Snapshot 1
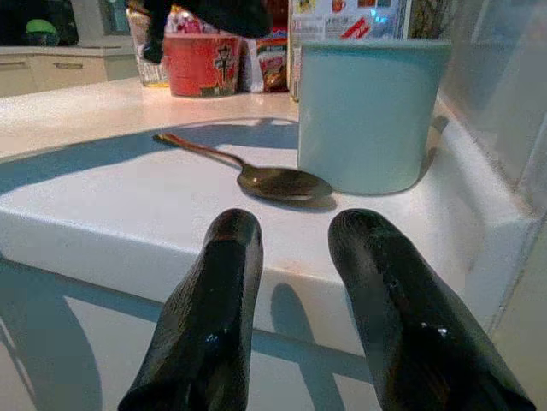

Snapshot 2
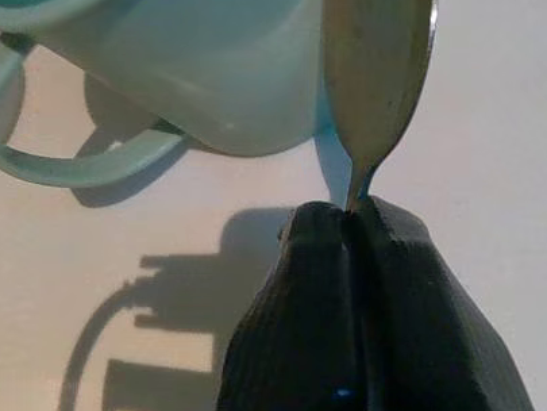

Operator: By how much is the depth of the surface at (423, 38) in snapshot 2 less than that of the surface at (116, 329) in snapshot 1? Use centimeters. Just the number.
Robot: 10.9
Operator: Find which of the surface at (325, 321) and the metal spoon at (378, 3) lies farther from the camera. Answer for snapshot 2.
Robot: metal spoon at (378, 3)
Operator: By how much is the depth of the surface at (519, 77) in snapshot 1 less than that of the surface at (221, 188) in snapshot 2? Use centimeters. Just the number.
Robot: 4.6
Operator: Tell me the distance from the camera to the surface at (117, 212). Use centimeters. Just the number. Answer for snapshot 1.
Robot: 18.2
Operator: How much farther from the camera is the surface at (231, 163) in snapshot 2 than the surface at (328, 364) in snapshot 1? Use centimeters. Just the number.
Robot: 2.7
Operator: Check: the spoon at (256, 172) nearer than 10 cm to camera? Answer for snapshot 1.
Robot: Nope.
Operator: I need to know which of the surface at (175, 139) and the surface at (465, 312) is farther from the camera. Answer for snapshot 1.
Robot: surface at (175, 139)
